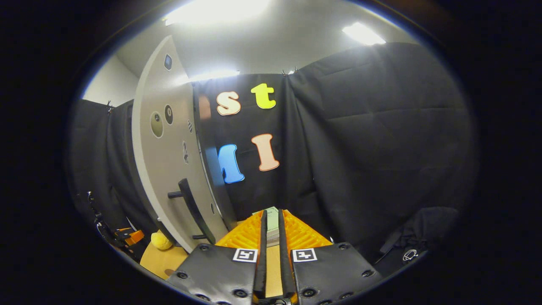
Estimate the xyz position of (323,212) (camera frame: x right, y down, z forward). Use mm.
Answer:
(396, 497, 901)

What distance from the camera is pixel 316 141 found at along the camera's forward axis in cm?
91.4

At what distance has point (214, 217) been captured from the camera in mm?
345

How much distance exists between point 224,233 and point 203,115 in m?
0.517

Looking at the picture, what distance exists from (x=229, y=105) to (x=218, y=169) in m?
0.602

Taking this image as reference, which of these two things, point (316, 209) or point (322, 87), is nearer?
point (322, 87)

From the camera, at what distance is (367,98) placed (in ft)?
1.963

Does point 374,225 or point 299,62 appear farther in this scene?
point 299,62

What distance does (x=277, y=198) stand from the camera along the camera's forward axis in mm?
1030

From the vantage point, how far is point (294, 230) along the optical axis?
0.090 meters

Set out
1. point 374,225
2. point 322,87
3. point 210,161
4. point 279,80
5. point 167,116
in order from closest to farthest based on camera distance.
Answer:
point 167,116 → point 210,161 → point 374,225 → point 322,87 → point 279,80

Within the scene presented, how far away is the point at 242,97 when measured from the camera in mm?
999

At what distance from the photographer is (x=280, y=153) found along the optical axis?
105.4 cm

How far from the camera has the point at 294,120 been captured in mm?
1047

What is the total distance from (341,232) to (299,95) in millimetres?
1264

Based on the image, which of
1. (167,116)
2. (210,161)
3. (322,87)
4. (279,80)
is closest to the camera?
(167,116)

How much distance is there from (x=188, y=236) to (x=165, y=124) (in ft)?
0.685

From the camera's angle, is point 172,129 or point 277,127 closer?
point 172,129

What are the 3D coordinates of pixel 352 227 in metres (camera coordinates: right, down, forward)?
(0.558, 0.563, 0.687)

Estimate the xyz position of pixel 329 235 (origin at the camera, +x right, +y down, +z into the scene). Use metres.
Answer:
(0.472, 0.740, 0.859)

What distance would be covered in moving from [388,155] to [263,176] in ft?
2.817

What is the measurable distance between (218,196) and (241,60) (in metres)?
1.255

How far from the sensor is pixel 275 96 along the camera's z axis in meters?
1.089
